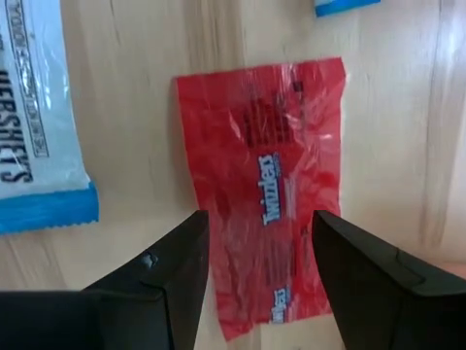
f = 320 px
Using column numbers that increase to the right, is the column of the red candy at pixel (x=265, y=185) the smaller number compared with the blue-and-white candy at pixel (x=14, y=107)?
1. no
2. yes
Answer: 1. no
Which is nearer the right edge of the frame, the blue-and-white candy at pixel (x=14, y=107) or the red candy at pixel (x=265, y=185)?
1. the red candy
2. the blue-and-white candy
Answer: 1. the red candy
